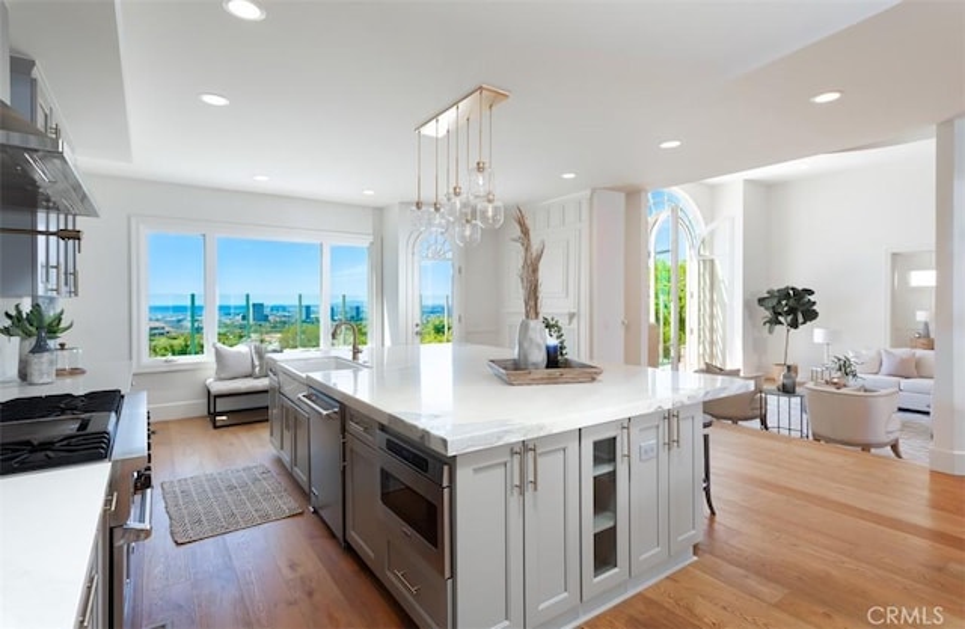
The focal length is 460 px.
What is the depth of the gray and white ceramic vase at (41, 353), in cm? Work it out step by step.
Edge pixels: (41, 329), (41, 384)
Real span ≈ 29.1 cm
Span in the image = 384 - 329 = 55 px
Depth = focal length * real span / span in the image = 460 * 29.1 / 55 = 243.4 cm
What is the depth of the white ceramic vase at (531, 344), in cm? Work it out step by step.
Edge pixels: (531, 318), (530, 369)
Real span ≈ 26.3 cm
Span in the image = sqrt((531 - 530)^2 + (369 - 318)^2) = 51 px
Depth = focal length * real span / span in the image = 460 * 26.3 / 51 = 237.2 cm
